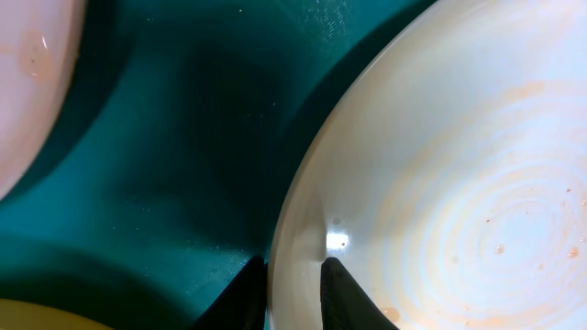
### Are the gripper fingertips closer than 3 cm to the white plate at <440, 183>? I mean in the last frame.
No

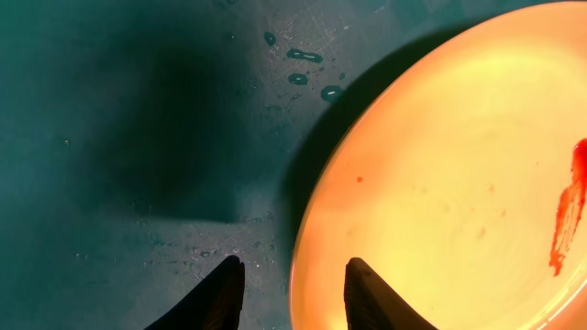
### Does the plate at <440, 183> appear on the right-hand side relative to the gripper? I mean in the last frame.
Yes

